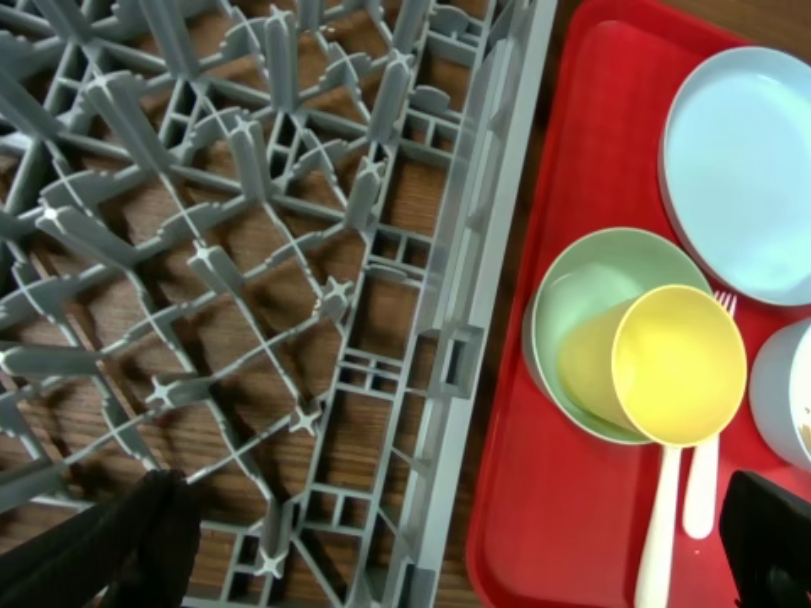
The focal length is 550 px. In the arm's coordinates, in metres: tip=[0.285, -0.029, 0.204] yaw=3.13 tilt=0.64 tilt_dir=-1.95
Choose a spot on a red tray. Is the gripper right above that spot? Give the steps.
Red tray: at (566, 483)
Where the gripper would land: (355, 418)
Error right in the image ≈ 0.128 m
Error up in the image ≈ -0.041 m
Image right, in the arm's axes = (cos(yaw), sin(yaw)) = (cos(3.13), sin(3.13)) = (-1.000, 0.012)
Image up, in the arm's axes = (-sin(yaw), cos(yaw)) = (-0.012, -1.000)
Move = error right × image right + error up × image up = 0.128 × (-1.000, 0.012) + (-0.041) × (-0.012, -1.000) = (-0.128, 0.043) m
Target = tip + move = (0.285, -0.029) + (-0.128, 0.043) = (0.157, 0.014) m
Length of the move = √((-0.128)² + 0.043²) = 0.135 m
Lined up (within 0.02 m)? 0.135 ≥ 0.02, so no
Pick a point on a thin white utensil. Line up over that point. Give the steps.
Thin white utensil: at (698, 517)
Where the gripper would land: (355, 418)
Error right in the image ≈ 0.216 m
Error up in the image ≈ -0.064 m
Image right, in the arm's axes = (cos(yaw), sin(yaw)) = (cos(3.13), sin(3.13)) = (-1.000, 0.012)
Image up, in the arm's axes = (-sin(yaw), cos(yaw)) = (-0.012, -1.000)
Move = error right × image right + error up × image up = 0.216 × (-1.000, 0.012) + (-0.064) × (-0.012, -1.000) = (-0.215, 0.067) m
Target = tip + move = (0.285, -0.029) + (-0.215, 0.067) = (0.070, 0.038) m
Length of the move = √((-0.215)² + 0.067²) = 0.225 m
Lined up before moving (within 0.02 m)? 0.225 ≥ 0.02, so no
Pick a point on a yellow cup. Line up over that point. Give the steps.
Yellow cup: at (653, 372)
Where the gripper would land: (355, 418)
Error right in the image ≈ 0.168 m
Error up in the image ≈ 0.027 m
Image right, in the arm's axes = (cos(yaw), sin(yaw)) = (cos(3.13), sin(3.13)) = (-1.000, 0.012)
Image up, in the arm's axes = (-sin(yaw), cos(yaw)) = (-0.012, -1.000)
Move = error right × image right + error up × image up = 0.168 × (-1.000, 0.012) + 0.027 × (-0.012, -1.000) = (-0.168, -0.025) m
Target = tip + move = (0.285, -0.029) + (-0.168, -0.025) = (0.117, -0.054) m
Length of the move = √((-0.168)² + (-0.025)²) = 0.170 m
Lined up before moving (within 0.02 m)? 0.170 ≥ 0.02, so no
